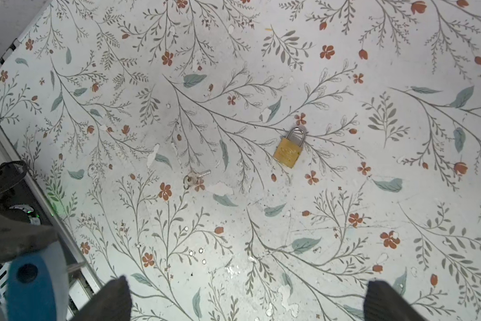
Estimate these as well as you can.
Tell me: which way should the gripper move sideways to avoid the small brass padlock located at (290,148), left or right?
left
Which sideways direction is away from the small silver key located at (195,179) for the gripper, left or right?
right
